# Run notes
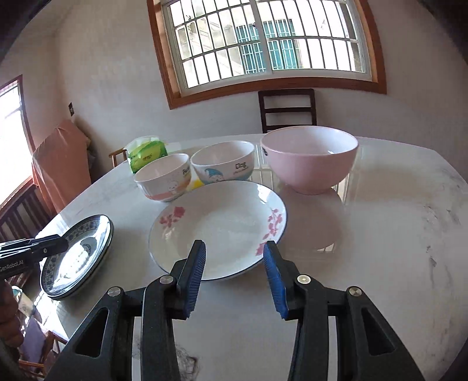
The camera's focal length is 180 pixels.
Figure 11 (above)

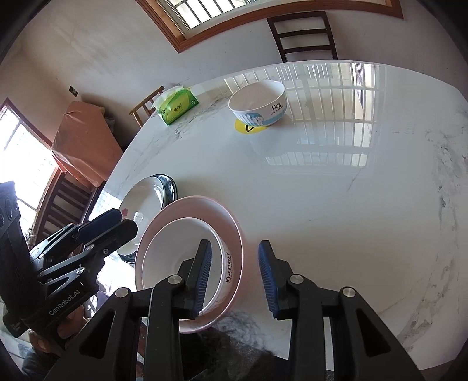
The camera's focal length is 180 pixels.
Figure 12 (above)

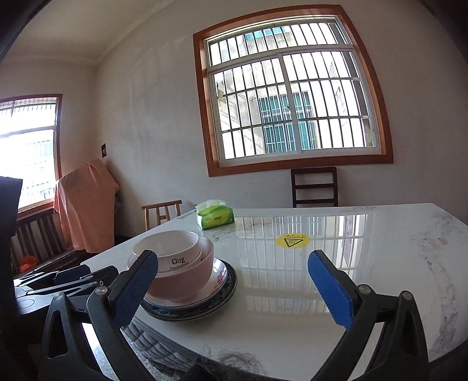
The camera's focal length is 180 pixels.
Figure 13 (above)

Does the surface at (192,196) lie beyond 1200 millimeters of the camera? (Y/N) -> Y.
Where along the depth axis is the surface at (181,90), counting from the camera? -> 1457 millimeters.
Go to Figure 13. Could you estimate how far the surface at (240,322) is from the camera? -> 220 millimeters.
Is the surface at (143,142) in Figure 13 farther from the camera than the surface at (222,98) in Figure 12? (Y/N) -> Y.
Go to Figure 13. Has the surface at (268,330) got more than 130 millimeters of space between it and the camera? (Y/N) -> Y.
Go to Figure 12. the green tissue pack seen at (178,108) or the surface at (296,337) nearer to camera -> The surface at (296,337).
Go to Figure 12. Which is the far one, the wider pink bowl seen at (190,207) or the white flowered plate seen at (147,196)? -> The white flowered plate.
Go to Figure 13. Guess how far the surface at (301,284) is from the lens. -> 284 millimeters.
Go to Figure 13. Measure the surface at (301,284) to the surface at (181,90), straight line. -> 1788 millimeters.
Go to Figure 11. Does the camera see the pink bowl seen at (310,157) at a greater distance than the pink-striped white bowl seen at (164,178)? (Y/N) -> N.
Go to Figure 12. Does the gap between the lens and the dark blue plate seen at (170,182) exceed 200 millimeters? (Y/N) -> Y.
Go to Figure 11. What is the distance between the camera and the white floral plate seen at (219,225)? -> 242 millimeters.
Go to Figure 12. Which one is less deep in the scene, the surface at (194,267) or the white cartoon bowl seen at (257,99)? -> The surface at (194,267).
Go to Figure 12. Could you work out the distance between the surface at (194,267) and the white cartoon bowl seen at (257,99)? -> 353 millimeters.
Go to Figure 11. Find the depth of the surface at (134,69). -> 1050 millimeters.
